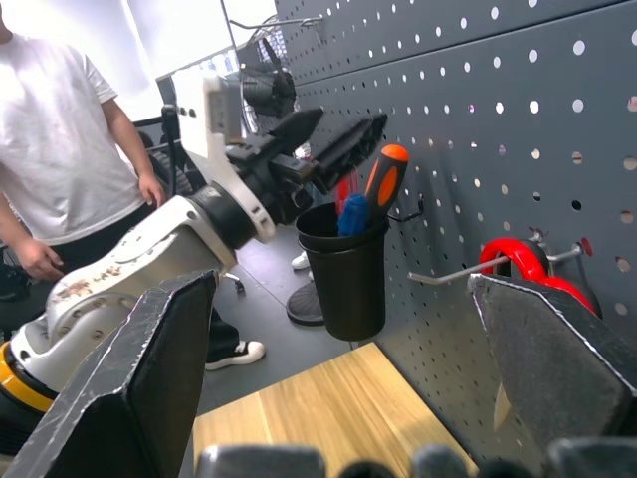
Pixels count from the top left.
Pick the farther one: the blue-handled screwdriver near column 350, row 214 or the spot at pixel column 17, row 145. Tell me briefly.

That would be the spot at pixel column 17, row 145.

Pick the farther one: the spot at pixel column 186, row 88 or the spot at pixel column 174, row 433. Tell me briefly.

That would be the spot at pixel column 186, row 88.

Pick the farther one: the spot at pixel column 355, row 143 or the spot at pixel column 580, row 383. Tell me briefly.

That would be the spot at pixel column 355, row 143.

